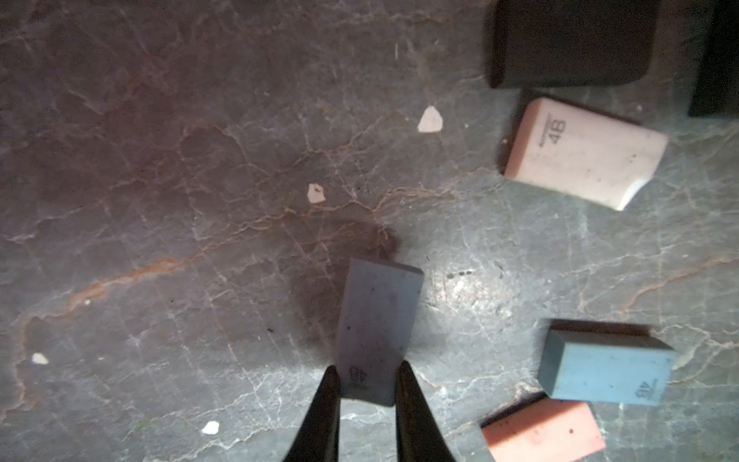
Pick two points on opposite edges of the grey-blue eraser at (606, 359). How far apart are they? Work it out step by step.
Real size ~ 2.6 cm
Opposite edges: (604, 401), (608, 334)
Apparent size = sqrt((608 - 604)**2 + (401 - 334)**2) = 67 px
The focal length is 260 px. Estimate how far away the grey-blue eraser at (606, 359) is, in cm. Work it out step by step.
Depth = focal length * real size / apparent size = 260 * 2.6 / 67 = 10.1 cm
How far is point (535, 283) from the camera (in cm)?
10.5
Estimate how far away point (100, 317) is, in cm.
11.0
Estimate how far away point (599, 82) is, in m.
0.084
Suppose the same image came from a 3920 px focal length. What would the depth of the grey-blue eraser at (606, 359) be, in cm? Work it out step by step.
Depth = focal length * real size / apparent size = 3920 * 2.6 / 67 = 152.1 cm
